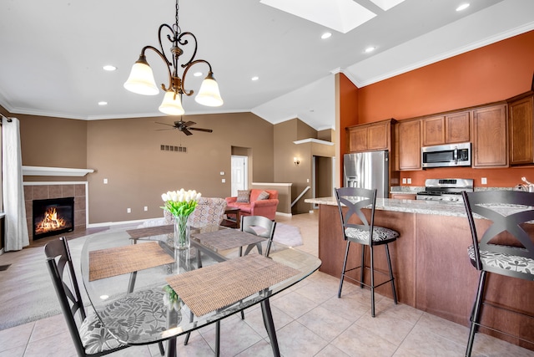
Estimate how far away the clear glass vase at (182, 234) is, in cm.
155.0
